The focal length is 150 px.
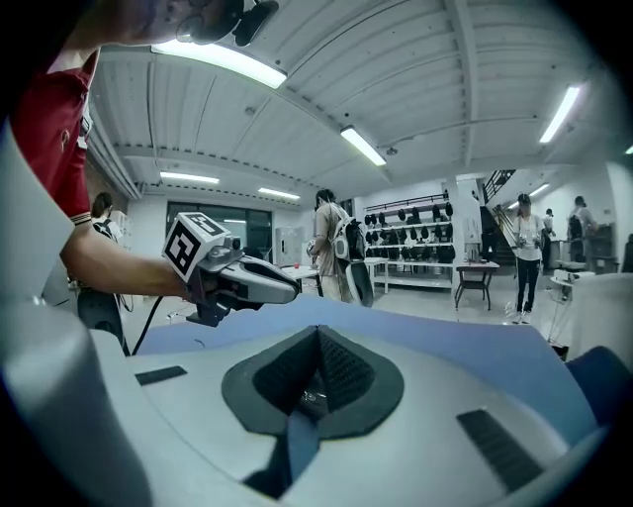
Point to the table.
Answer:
(455, 342)

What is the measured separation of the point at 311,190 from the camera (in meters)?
4.507

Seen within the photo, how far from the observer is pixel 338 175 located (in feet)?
12.629

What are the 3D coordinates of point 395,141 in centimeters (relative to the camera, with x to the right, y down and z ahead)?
(145.5, -212.9, 229.4)

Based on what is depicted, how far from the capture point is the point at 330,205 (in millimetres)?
1399

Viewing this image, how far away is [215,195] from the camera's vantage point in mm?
4205

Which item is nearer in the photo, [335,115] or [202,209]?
[335,115]

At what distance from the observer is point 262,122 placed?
72.72 inches

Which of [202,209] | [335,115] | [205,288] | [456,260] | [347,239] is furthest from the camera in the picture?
[202,209]

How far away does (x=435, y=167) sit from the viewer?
2.959 m

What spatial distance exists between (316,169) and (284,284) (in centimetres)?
396.1

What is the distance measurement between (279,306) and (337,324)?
0.827 feet

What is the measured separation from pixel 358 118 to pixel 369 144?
46.6 centimetres

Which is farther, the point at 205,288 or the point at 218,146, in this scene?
the point at 218,146

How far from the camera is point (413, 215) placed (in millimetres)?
2984

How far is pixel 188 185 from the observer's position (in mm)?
3394

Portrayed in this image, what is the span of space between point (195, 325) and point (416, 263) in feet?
12.079

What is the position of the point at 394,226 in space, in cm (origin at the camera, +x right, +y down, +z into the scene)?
(181.9, -62.6, 337.9)
